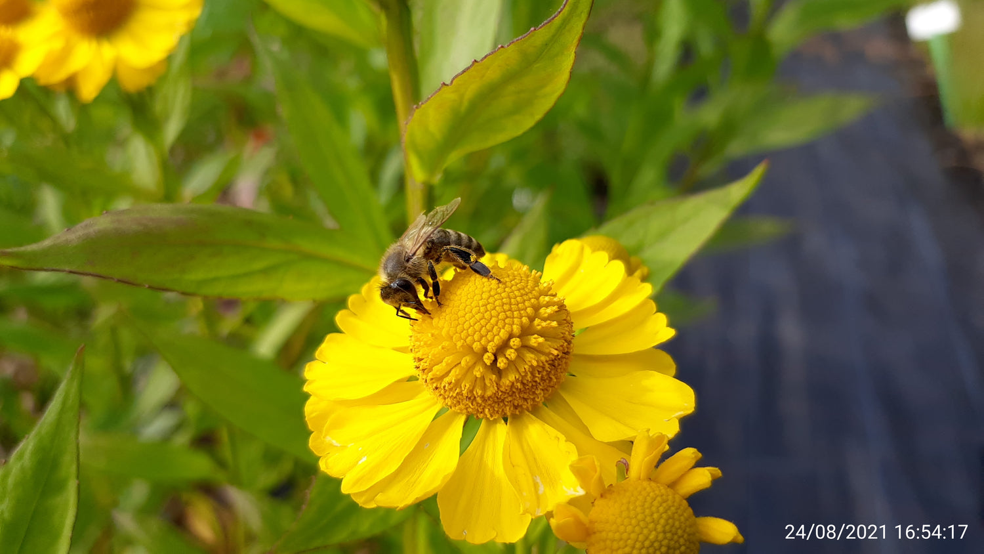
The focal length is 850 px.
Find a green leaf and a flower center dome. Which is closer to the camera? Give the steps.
Green leaf: pixel (330, 157), depth ~ 10.4 cm
Flower center dome: pixel (493, 342), depth ~ 8.4 cm
Depths: 8.4 < 10.4
Closer to the camera: flower center dome
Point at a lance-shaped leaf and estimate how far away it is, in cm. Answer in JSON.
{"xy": [678, 226], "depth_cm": 9.5}
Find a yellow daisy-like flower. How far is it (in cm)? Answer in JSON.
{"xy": [497, 379], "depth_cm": 8.5}
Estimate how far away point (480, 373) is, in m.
0.085
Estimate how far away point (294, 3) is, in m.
0.091
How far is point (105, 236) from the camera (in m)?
0.078
